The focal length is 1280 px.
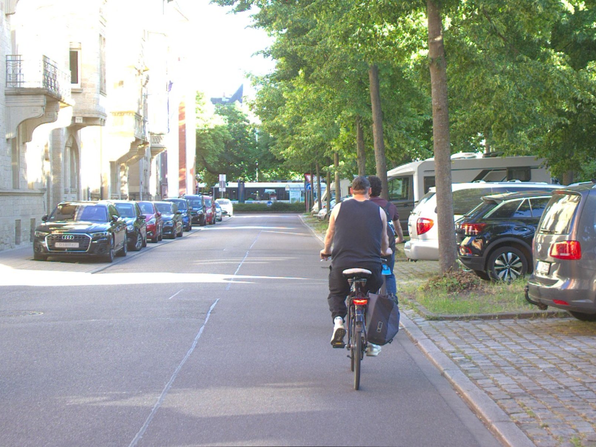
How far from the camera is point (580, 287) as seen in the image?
13401 mm

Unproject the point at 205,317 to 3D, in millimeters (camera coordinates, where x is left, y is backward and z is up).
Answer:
(1135, -15590, -1147)

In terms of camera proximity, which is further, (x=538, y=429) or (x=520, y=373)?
(x=520, y=373)

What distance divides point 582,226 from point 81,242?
18.6m

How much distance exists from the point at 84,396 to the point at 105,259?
21.2 m

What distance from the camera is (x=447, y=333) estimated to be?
14.1 m

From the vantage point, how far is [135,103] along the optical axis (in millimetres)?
57502

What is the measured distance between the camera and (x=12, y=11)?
3528cm

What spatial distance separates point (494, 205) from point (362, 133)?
24.7 meters

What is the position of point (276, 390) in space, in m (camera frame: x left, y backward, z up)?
(0.17, -10.19, -1.33)

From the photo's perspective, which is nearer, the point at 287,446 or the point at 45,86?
the point at 287,446

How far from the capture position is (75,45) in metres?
45.4

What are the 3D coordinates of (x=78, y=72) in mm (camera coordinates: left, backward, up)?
(7854, -45676, 5366)

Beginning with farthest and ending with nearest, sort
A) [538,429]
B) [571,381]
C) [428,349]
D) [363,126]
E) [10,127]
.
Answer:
[363,126]
[10,127]
[428,349]
[571,381]
[538,429]

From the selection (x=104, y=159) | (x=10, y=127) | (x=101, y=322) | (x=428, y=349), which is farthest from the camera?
(x=104, y=159)

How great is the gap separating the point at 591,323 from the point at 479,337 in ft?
5.96

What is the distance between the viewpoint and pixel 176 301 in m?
18.0

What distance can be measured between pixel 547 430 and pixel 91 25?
39361 millimetres

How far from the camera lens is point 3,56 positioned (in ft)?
113

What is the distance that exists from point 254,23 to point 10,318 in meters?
16.6

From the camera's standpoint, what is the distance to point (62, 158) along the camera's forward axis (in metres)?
44.6

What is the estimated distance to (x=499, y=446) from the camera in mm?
8131

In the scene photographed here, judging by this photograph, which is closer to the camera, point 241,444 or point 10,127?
point 241,444
